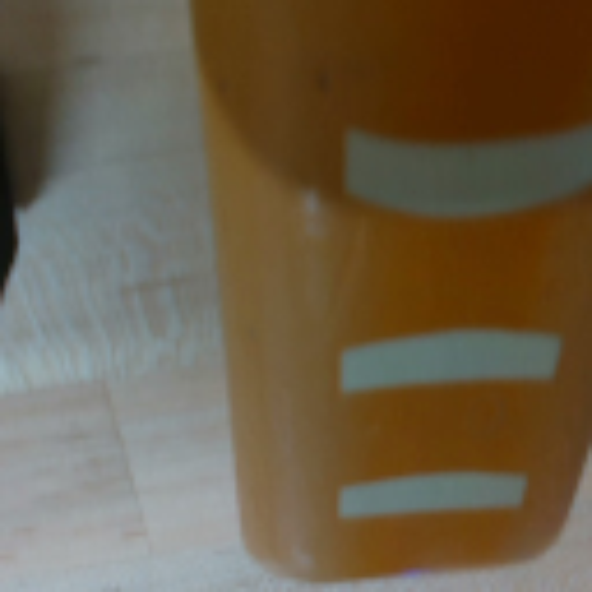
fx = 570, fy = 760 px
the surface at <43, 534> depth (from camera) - 10 centimeters
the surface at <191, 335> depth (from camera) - 8 centimeters
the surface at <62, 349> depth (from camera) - 8 centimeters
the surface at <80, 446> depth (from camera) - 9 centimeters
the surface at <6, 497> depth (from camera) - 9 centimeters
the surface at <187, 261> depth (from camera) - 7 centimeters
